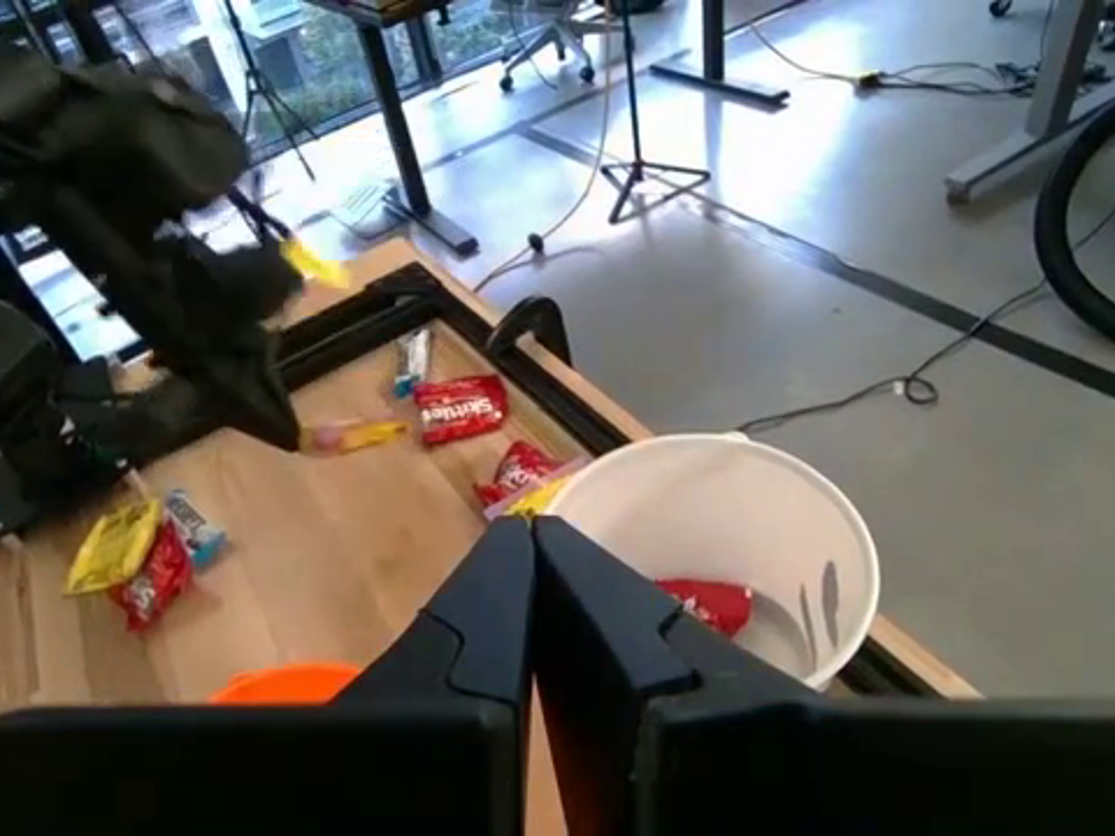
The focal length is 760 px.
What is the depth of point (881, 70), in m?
2.859
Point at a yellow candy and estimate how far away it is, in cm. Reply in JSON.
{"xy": [117, 544], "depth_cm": 57.9}
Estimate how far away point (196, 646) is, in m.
0.500
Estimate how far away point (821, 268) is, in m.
2.058
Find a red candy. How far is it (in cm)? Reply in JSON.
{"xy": [463, 405], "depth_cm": 60.6}
